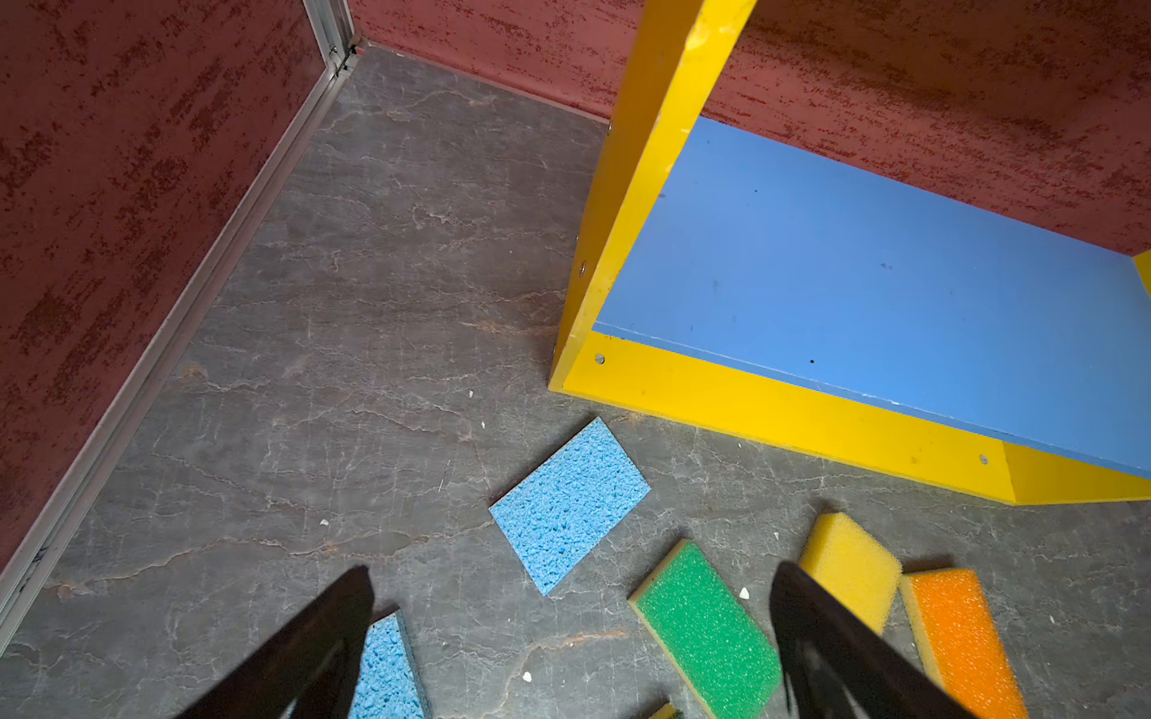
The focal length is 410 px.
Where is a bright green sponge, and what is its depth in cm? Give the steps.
Position in the image: (717, 647)
Edge pixels: (673, 661), (744, 610)
Apparent size = √((744 − 673)² + (661 − 610)²) = 87 px
Actual size ≈ 6.9 cm
Depth = focal length × actual size ÷ apparent size = 410 × 6.9 ÷ 87 = 32.5 cm
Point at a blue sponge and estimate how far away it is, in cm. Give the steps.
Position in the image: (561, 510)
Edge pixels: (516, 552), (628, 458)
Apparent size = √((628 − 516)² + (552 − 458)²) = 146 px
Actual size ≈ 11.8 cm
Depth = focal length × actual size ÷ apparent size = 410 × 11.8 ÷ 146 = 33.1 cm
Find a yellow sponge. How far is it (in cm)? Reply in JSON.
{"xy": [849, 562], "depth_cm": 35.1}
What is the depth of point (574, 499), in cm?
34.0
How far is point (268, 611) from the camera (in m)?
0.29
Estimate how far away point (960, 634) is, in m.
0.35
